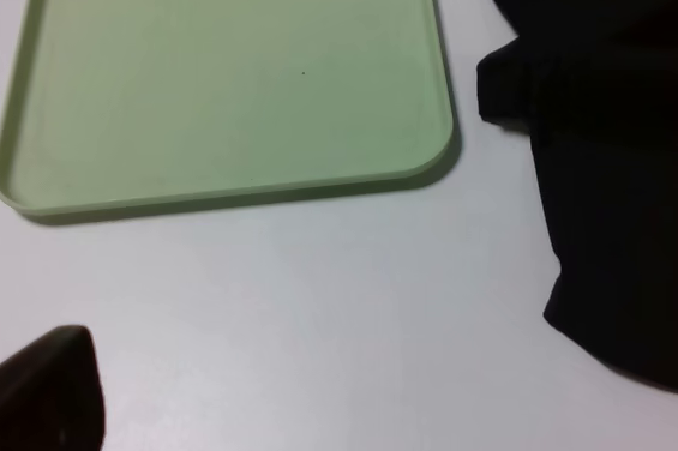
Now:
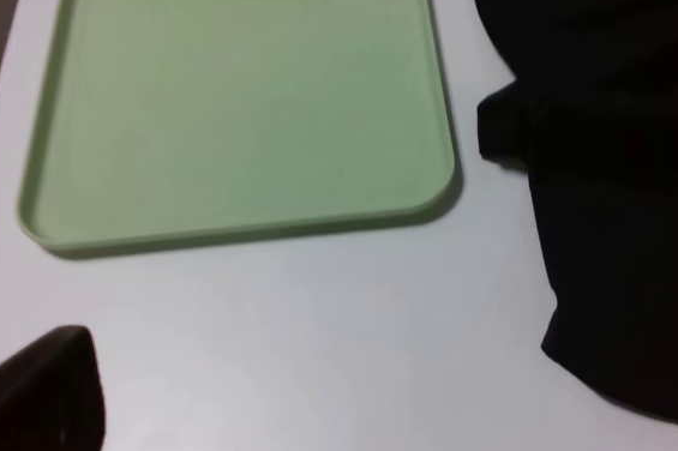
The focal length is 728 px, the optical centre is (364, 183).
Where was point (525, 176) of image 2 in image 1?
[527, 139]
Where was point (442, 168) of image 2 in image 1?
[440, 130]
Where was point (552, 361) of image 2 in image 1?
[555, 330]
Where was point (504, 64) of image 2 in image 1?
[506, 21]
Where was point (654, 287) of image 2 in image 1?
[662, 252]
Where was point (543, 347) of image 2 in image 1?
[545, 315]
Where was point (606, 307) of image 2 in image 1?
[612, 274]
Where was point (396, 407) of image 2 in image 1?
[391, 377]
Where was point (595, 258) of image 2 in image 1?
[601, 223]
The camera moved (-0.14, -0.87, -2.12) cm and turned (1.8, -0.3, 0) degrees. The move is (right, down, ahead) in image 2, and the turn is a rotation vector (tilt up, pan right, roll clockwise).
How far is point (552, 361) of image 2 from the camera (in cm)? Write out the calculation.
Match in image 1: (555, 330)
Lens distortion: small
Corrected for the turn = (555, 330) rotated by (-1.8, 0.3, 0) degrees = (560, 354)
Parallax in x = 560 - 552 = 8 px, too small to triangulate
Estimated depth: about 38.8 cm
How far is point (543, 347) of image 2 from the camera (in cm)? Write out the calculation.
Match in image 1: (545, 315)
Lens distortion: small
Corrected for the turn = (545, 315) rotated by (-1.8, 0.3, 0) degrees = (550, 339)
Parallax in y = 339 - 347 = -8 px, too small to triangulate
Estimated depth: about 39.0 cm
